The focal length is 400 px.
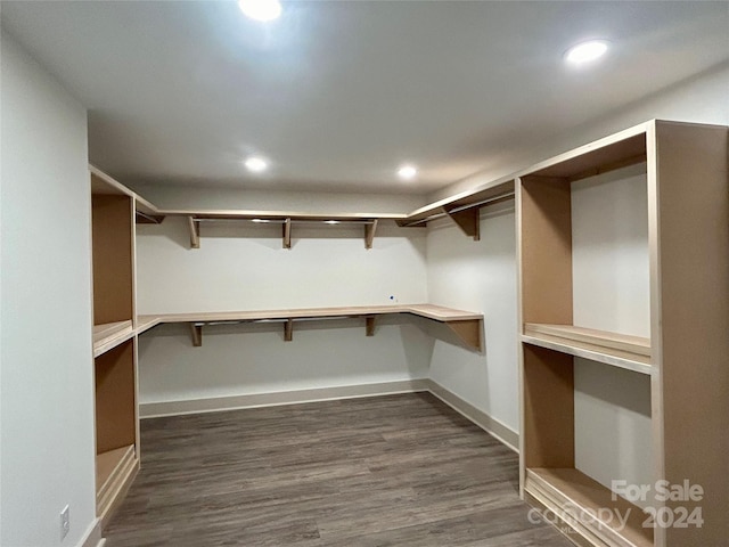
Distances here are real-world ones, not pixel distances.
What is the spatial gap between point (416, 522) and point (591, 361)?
1.36 m

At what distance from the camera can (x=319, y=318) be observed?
166 inches

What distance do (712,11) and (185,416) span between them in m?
4.53

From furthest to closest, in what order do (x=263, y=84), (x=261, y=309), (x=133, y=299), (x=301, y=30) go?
(x=261, y=309)
(x=133, y=299)
(x=263, y=84)
(x=301, y=30)

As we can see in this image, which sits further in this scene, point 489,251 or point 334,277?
point 334,277

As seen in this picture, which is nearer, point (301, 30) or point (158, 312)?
point (301, 30)

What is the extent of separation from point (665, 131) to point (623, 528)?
1787 millimetres

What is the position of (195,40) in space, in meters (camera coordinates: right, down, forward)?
(-0.61, -0.84, 1.45)

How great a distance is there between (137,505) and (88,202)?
1.80 meters

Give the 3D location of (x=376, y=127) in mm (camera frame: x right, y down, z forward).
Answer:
(70, -858, 2369)

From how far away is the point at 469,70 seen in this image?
5.59ft

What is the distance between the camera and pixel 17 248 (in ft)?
4.68

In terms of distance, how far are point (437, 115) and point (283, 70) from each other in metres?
0.91

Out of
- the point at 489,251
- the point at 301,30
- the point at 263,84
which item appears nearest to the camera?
the point at 301,30

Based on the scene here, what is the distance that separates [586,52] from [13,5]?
1.98 m

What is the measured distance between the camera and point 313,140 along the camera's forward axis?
102 inches

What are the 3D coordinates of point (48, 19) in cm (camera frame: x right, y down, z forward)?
(-104, -83, 132)

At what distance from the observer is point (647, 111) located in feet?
6.68

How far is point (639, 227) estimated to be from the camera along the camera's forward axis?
2096mm

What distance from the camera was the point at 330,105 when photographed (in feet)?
6.71

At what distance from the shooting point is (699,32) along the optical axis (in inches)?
57.8

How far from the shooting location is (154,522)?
7.46 feet

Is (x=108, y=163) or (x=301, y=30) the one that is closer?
(x=301, y=30)
